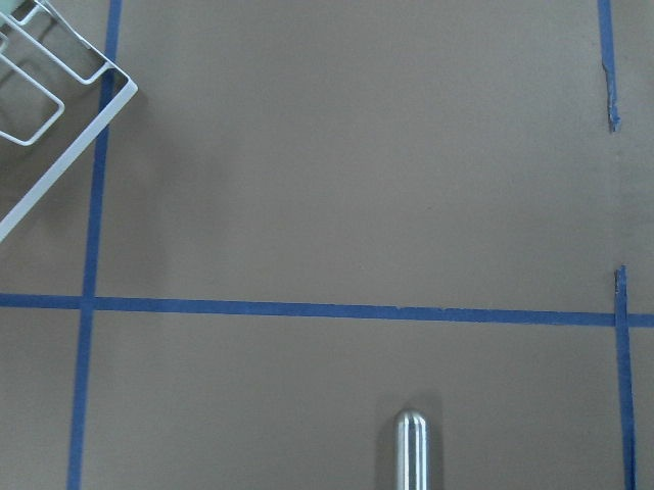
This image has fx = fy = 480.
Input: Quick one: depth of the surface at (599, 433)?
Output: 34.2 centimetres
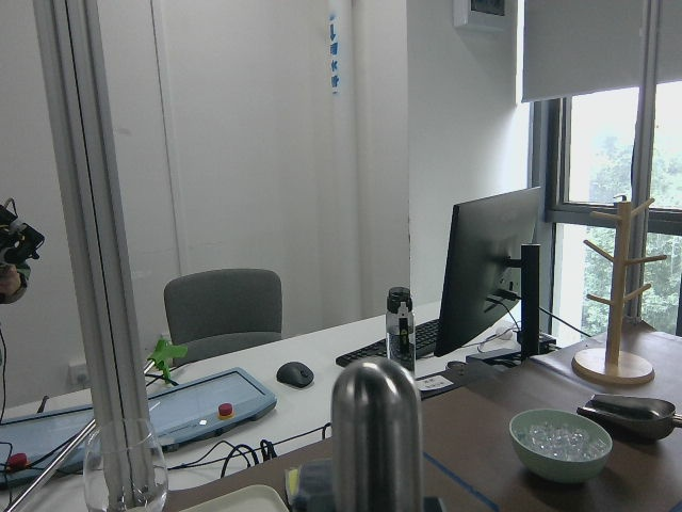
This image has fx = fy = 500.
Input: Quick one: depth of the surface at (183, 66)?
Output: 250.2 centimetres
